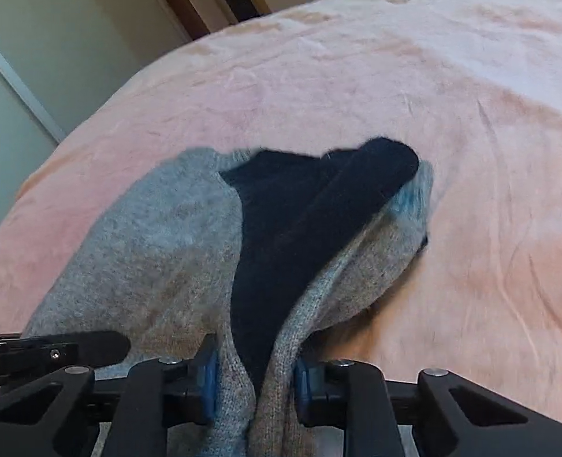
Depth check: which is nearer the camera, the point at (498, 362) or the point at (335, 89)?
The point at (498, 362)
Locate the pink bed with one point.
(520, 145)
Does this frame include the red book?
No
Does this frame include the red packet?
No
